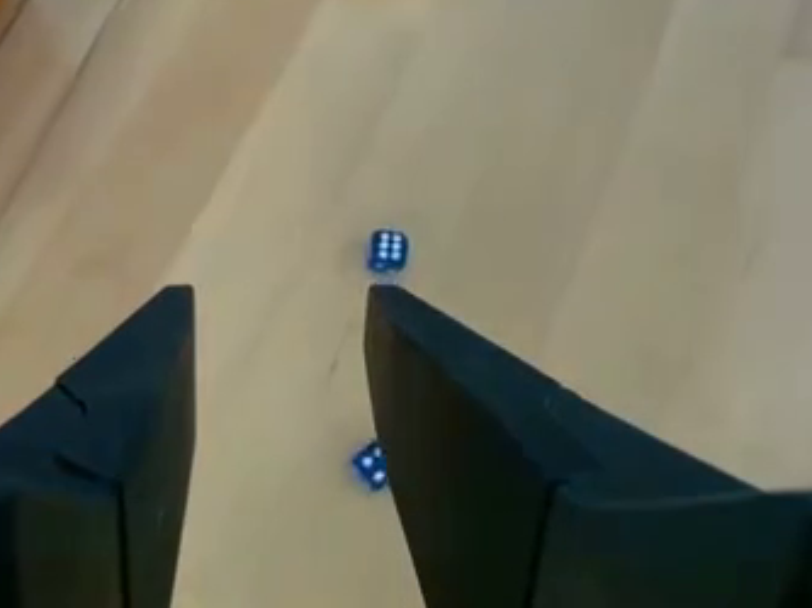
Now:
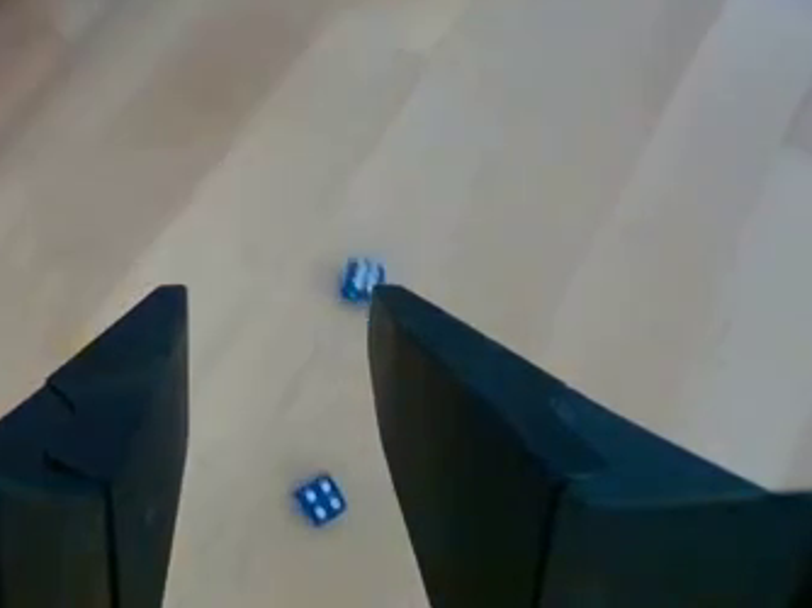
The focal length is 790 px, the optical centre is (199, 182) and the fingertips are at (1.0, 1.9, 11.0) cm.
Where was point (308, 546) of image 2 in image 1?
[369, 508]
